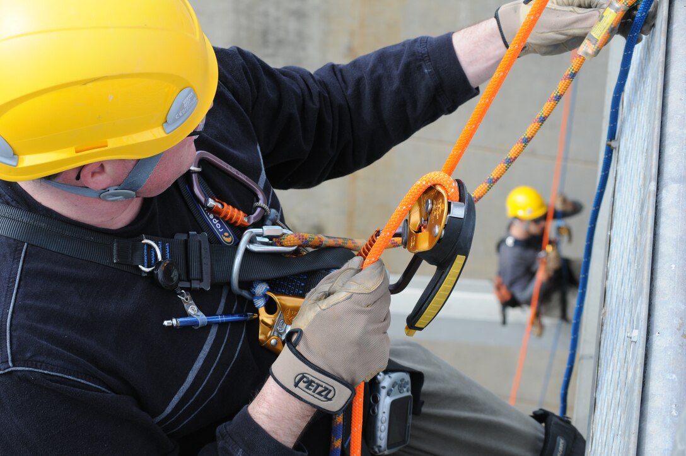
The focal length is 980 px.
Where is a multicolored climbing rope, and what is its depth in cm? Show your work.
Position in the image: (531, 130)
Opposite edges: (475, 202), (584, 58)
Span in the image = √((584 - 475)² + (202 - 58)²) = 181 px
Actual span ≈ 24.2 cm
Distance = focal length · actual span / span in the image = 980 · 24.2 / 181 = 131.0 cm
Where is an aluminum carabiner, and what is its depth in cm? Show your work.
Position in the image: (220, 204)
Opposite edges: (193, 163), (261, 217)
Span in the image = √((261 - 193)² + (217 - 163)²) = 87 px
Actual span ≈ 11.6 cm
Distance = focal length · actual span / span in the image = 980 · 11.6 / 87 = 130.7 cm
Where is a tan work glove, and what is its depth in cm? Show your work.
Position in the image: (337, 337)
Opposite edges: (304, 400), (379, 260)
Span in the image = √((379 - 304)² + (400 - 260)²) = 159 px
Actual span ≈ 18.9 cm
Distance = focal length · actual span / span in the image = 980 · 18.9 / 159 = 116.5 cm
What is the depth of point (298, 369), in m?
1.16
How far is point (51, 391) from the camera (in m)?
1.11
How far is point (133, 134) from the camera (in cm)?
111.9
